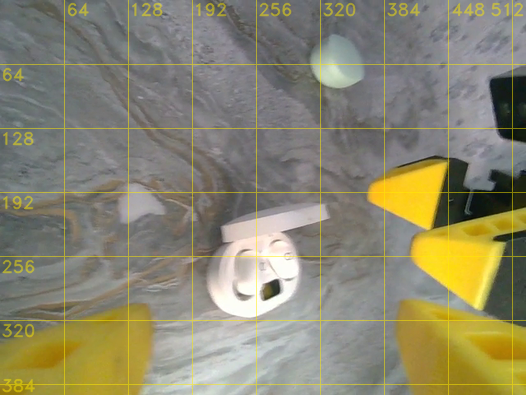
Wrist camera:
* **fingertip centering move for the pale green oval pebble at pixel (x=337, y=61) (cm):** right 6, up 6
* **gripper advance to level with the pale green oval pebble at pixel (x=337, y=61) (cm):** 22
